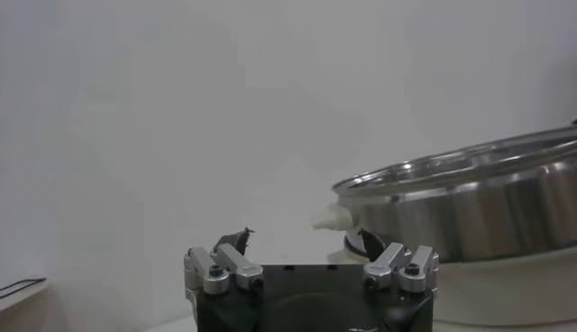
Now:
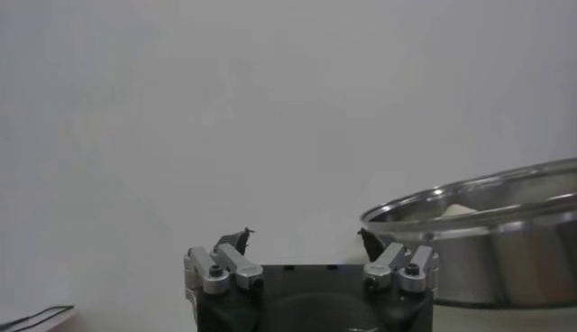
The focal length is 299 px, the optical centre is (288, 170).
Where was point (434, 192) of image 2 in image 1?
[403, 166]
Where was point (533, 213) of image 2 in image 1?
[485, 174]
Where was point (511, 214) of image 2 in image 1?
[466, 175]
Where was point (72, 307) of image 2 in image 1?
[44, 279]
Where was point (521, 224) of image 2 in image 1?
[475, 184]
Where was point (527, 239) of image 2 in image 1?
[480, 198]
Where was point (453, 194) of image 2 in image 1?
[421, 168]
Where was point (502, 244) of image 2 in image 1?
[458, 204]
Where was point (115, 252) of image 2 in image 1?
[88, 224]
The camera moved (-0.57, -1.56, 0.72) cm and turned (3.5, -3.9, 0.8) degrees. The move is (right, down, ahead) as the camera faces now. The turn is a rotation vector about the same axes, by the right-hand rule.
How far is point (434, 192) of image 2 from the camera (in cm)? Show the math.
Match in image 1: (403, 166)
Lens distortion: small
Corrected for the turn = (403, 166) rotated by (-3.5, 3.9, -0.8) degrees = (427, 183)
Disparity in y = 183 - 192 = -9 px, too small to triangulate
Depth ≈ 47.7 cm
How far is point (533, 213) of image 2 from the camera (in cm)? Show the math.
Match in image 1: (485, 174)
Lens distortion: small
Corrected for the turn = (485, 174) rotated by (-3.5, 3.9, -0.8) degrees = (516, 190)
Disparity in y = 190 - 213 = -23 px
Pixels from centre = 190 - 170 = 20 px
Depth = (focal length * move down - pixels from centre * move ahead) / disparity = (299 * (-1.56) - 20 * 0.72) / (-23) = (-466.44 - 14.4) / (-23) = -480.84 / (-23) = 20.9 cm
